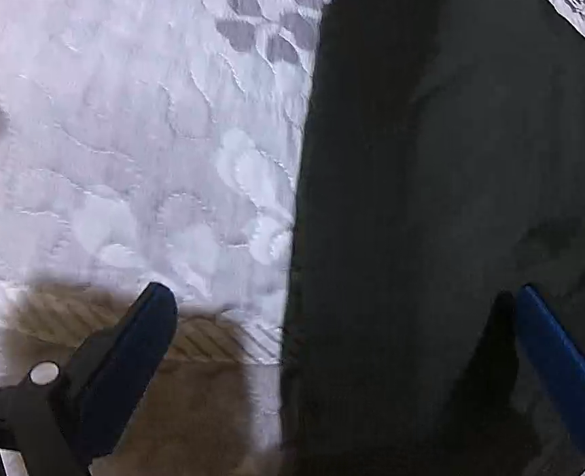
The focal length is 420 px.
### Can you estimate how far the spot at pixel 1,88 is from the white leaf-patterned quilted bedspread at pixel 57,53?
1.1 in

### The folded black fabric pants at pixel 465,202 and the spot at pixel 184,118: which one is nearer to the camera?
The folded black fabric pants at pixel 465,202

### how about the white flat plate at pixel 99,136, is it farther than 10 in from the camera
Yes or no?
No white flat plate in this image

